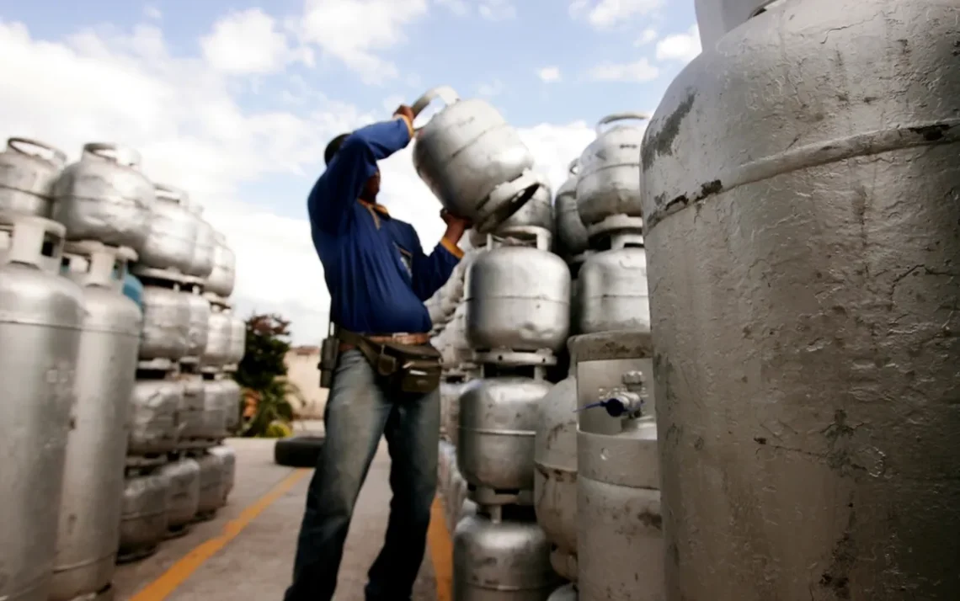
Tell me how far into the scene the metal tank at [559, 476] sits, measured from the camera. Give it in feet. Answer in JSON.
=> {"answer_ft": 6.0}
Looking at this photo, what's the depth of the man (feet)? Answer in JSON.
=> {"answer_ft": 7.0}
From the camera, how far is the large gas cylinder at [96, 422] (feet)? Answer in JSON.
=> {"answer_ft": 7.9}
Tell which is farther away: the silver gas cylinder at [617, 469] or the leather tool pouch. Answer in JSON.
=> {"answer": "leather tool pouch"}
What's the distance to the spot at pixel [804, 463] from the camera position (feet)? Answer in JSON.
=> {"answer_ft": 2.9}
Can you tell if the spot at pixel [34, 407] is more than 3 ft away from the camera? Answer in JSON.
=> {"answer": true}
If I'm looking through this camera, how far away is the spot at pixel [897, 5] (feet)? Answer in JSON.
=> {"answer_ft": 3.0}
